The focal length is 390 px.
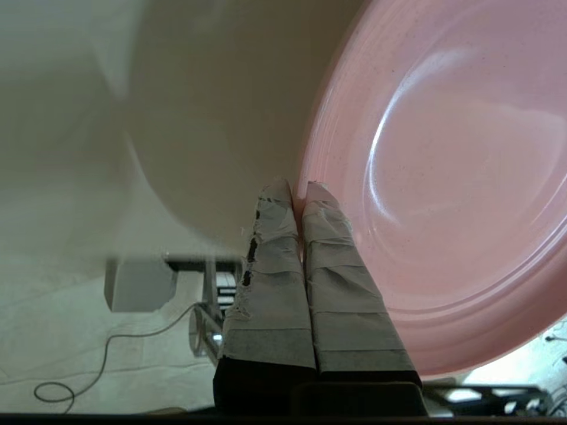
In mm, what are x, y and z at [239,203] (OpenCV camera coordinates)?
(-23, -5, 202)

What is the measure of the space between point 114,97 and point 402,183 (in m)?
0.128

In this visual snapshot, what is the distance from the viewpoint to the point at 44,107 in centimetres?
14.8

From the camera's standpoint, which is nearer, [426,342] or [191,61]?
[191,61]

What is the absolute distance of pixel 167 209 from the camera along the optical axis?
19.1cm

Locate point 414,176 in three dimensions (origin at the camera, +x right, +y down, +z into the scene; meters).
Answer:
(0.058, -0.016, 0.173)

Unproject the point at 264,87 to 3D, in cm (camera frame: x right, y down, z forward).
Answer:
(-0.8, -5.7, 17.3)

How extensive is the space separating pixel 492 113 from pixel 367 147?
63mm

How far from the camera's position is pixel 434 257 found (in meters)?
0.197

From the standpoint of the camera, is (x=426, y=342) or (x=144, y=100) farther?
(x=426, y=342)

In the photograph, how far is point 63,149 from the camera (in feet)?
0.522

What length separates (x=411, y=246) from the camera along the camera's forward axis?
0.189 m

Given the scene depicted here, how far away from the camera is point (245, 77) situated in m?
0.168

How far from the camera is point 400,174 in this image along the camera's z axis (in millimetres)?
169

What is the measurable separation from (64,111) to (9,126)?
0.88 inches

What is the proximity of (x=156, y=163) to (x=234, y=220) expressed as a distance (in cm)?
5.2

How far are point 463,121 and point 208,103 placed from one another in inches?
4.38

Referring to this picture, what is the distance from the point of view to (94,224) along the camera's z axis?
182 millimetres

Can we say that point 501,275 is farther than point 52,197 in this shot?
Yes

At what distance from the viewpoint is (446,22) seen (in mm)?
140
